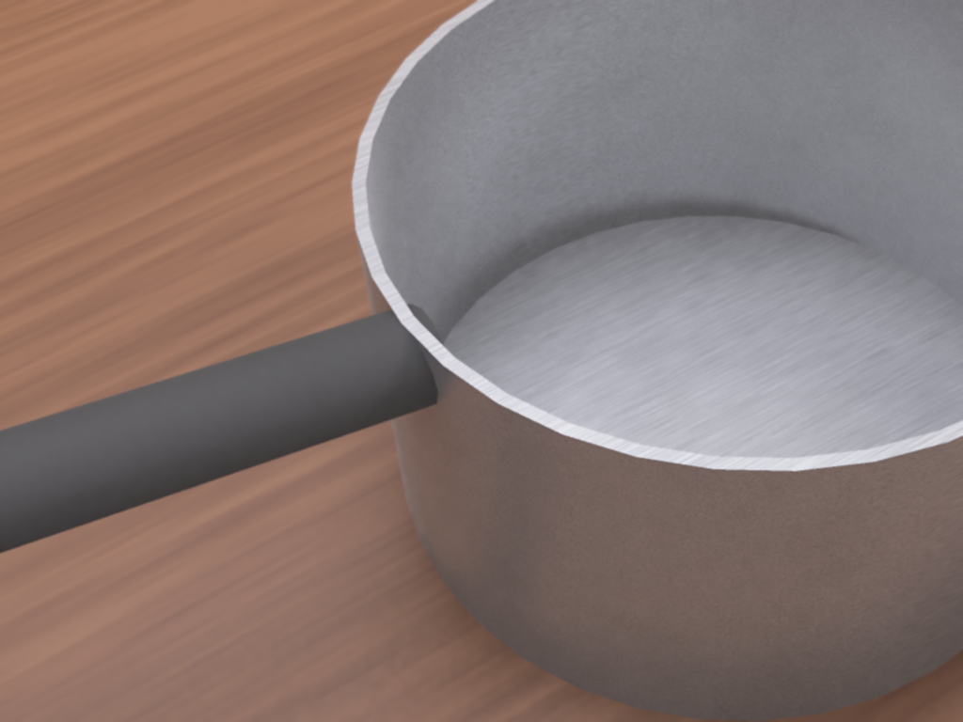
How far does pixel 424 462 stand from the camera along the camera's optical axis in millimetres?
386

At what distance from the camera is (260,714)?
40.2cm

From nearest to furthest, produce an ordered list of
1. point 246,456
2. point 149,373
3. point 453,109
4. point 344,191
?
point 246,456 → point 453,109 → point 149,373 → point 344,191

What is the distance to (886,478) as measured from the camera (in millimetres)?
327

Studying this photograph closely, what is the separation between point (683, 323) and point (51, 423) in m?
0.20

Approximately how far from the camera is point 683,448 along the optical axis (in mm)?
442

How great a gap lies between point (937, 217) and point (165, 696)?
0.23m

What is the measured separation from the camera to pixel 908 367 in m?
0.46

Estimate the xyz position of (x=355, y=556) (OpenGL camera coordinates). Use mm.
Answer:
(-31, -48, -430)

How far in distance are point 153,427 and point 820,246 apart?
0.754ft

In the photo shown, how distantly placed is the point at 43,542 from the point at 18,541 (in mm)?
124

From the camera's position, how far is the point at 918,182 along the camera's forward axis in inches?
18.07

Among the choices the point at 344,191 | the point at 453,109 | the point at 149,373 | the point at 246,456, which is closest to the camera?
the point at 246,456

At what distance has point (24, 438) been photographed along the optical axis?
0.32m

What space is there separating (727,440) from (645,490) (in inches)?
4.52

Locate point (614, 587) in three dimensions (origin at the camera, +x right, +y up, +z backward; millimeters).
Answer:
(28, -47, -362)

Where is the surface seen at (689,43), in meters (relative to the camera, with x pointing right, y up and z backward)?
(0.054, 0.083, -0.454)

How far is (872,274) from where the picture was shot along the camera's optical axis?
479 mm

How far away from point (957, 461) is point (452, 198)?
6.43 inches

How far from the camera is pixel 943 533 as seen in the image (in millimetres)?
350

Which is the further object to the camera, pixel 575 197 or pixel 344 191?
pixel 344 191
